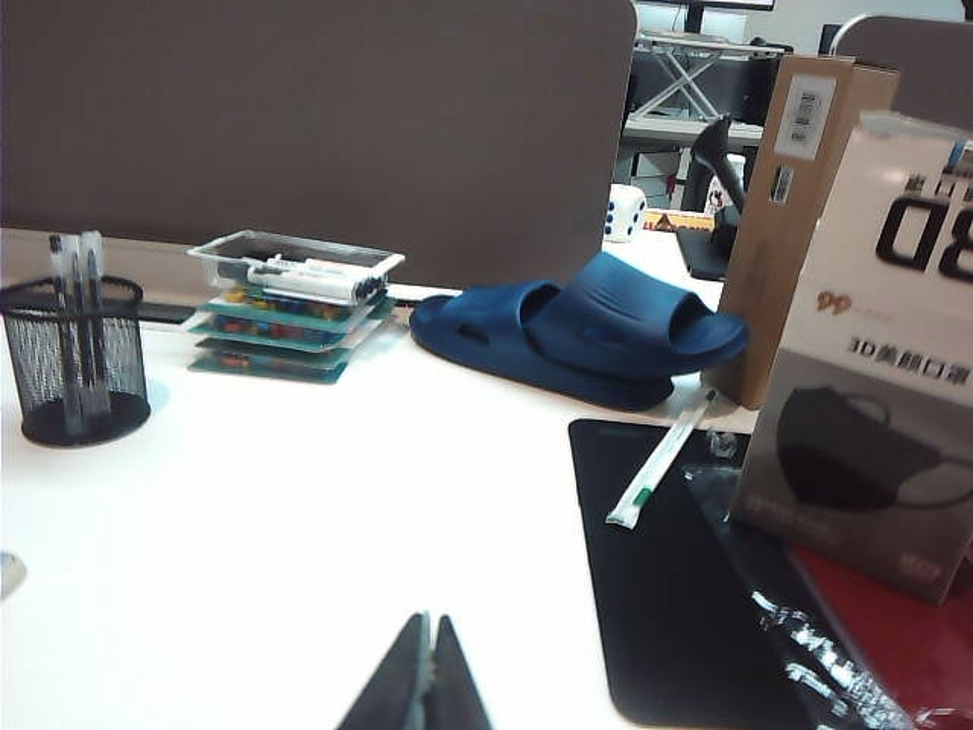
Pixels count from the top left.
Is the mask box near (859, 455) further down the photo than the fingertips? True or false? False.
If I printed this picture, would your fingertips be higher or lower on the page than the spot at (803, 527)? Lower.
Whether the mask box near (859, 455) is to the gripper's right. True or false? True.
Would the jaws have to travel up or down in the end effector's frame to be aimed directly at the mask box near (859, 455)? down
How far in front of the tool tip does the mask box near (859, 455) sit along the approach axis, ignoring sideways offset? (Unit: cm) 24.8
